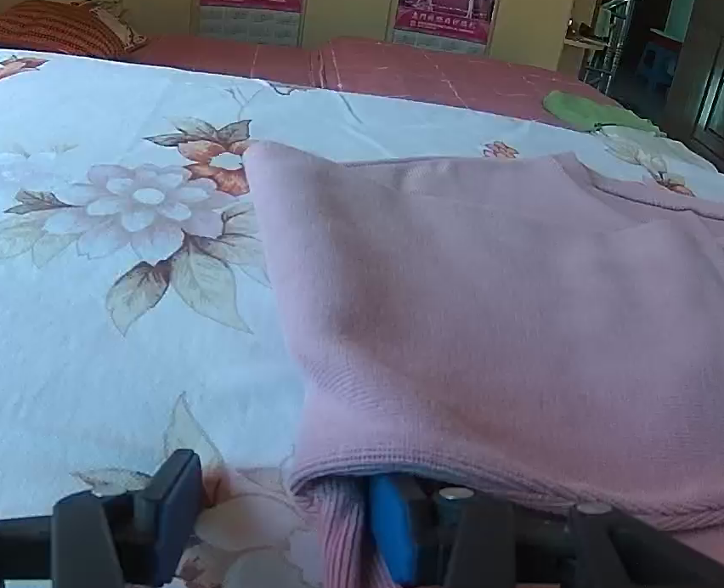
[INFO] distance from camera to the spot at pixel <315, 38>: 229 cm
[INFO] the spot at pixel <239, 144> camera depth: 32 cm
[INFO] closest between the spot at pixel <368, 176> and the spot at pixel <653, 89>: the spot at pixel <368, 176>
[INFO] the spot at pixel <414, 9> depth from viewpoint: 229 cm
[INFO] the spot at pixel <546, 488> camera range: 15 cm
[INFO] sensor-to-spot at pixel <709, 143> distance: 303 cm
